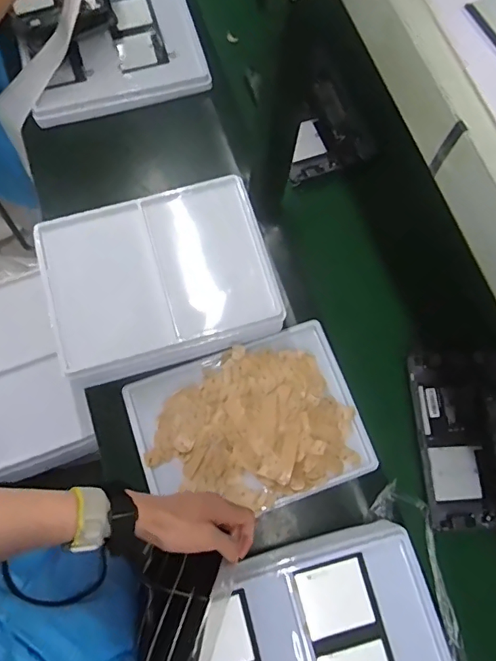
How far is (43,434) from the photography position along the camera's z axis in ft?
2.597

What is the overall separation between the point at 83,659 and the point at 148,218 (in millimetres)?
560

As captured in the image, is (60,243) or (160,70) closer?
(60,243)

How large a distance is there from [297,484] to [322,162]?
0.551 m

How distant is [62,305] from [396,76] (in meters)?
0.544

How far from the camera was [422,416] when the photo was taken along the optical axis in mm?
726

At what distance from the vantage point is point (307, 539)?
0.689 m

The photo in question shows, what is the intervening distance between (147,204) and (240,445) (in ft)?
1.288

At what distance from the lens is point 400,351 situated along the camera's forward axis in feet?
2.482

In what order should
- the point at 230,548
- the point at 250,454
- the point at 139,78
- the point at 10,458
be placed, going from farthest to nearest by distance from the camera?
1. the point at 139,78
2. the point at 10,458
3. the point at 250,454
4. the point at 230,548

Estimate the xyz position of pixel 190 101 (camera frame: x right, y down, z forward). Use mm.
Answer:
(-108, -432, 890)

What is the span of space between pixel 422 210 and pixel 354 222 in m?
0.109

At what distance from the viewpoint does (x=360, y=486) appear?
2.305ft

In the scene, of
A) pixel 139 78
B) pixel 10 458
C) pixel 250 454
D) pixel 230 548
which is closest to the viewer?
pixel 230 548

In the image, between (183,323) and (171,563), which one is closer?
(171,563)

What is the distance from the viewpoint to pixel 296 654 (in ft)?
1.872

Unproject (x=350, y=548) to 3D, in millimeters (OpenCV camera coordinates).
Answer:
(133, 282, 610)

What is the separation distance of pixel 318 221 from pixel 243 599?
1.930 feet

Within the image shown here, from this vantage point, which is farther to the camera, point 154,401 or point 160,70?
point 160,70

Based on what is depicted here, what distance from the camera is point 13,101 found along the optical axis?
2.776 feet

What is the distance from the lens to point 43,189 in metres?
0.921

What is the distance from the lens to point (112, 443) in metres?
0.709

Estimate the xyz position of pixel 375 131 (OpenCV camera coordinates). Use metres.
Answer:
(0.241, -0.378, 0.898)
